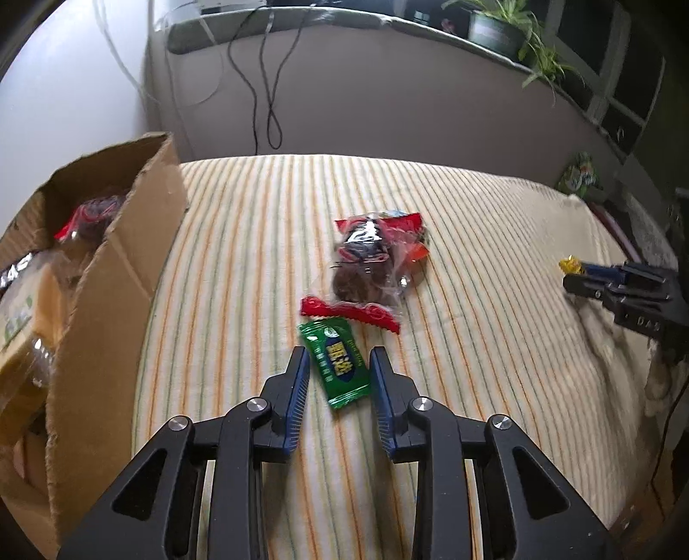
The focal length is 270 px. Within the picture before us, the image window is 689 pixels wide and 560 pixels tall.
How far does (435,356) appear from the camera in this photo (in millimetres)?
135

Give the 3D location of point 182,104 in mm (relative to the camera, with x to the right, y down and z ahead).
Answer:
(-332, -382, 388)

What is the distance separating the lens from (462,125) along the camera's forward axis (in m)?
0.497

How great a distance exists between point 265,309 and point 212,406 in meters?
0.059

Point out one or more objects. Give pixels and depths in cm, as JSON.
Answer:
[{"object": "green sachet", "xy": [338, 366], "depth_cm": 11.8}, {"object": "table", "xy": [495, 387], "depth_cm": 12.5}]

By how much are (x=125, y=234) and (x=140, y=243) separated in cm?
1.8

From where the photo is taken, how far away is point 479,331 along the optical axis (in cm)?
14.7

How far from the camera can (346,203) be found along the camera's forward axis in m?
0.199

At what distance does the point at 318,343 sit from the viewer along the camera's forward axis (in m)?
0.122

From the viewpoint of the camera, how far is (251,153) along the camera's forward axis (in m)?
0.522

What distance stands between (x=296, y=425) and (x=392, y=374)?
0.040 metres

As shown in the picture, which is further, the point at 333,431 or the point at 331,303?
the point at 331,303

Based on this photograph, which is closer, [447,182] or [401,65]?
[447,182]

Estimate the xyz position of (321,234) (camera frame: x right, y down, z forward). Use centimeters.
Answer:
(-1.2, -3.5, 17.7)

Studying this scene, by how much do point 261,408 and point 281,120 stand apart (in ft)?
1.827

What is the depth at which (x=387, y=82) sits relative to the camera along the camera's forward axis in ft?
1.358

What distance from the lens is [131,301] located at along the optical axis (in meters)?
0.102

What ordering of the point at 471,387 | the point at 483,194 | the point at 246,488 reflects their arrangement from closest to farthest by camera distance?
the point at 246,488, the point at 471,387, the point at 483,194
